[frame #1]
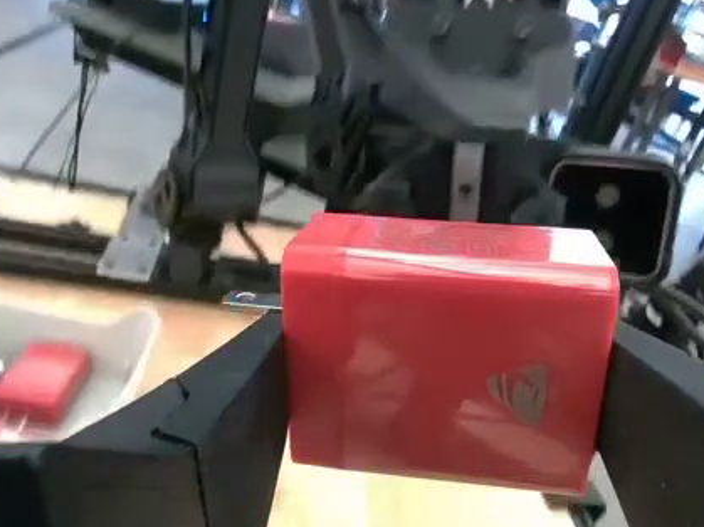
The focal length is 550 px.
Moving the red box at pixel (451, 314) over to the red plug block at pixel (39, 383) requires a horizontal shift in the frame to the left.
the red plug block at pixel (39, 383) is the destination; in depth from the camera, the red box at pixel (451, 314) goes farther
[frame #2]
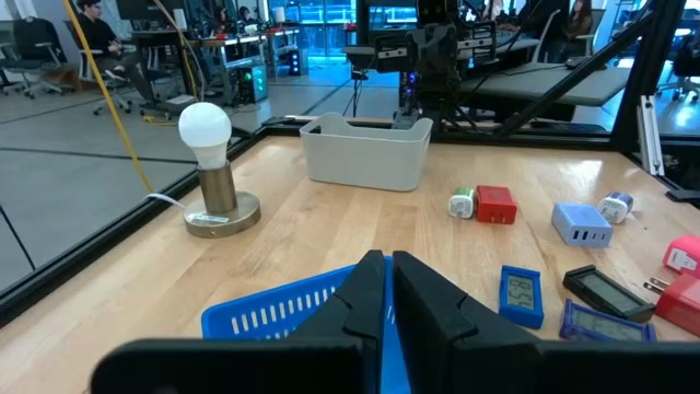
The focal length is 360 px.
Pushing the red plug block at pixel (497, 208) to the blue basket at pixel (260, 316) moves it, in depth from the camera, closer
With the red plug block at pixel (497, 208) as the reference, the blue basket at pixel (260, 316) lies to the left in the picture.
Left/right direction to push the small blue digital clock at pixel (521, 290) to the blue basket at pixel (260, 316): left.
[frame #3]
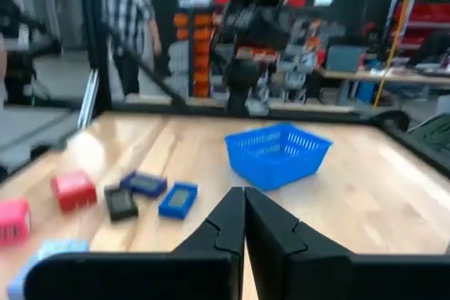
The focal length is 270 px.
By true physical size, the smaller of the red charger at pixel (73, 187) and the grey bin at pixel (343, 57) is the red charger.
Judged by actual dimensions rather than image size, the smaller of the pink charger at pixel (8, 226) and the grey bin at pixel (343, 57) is the pink charger.
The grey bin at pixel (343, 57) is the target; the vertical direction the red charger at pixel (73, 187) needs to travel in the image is up.
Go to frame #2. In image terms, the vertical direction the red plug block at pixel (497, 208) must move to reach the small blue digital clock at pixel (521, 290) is down.
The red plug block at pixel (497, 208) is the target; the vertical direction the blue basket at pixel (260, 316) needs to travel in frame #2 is up.
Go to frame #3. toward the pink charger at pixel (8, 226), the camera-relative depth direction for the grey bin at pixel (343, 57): closer
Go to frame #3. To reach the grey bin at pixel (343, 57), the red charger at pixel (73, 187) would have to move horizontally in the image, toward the right.
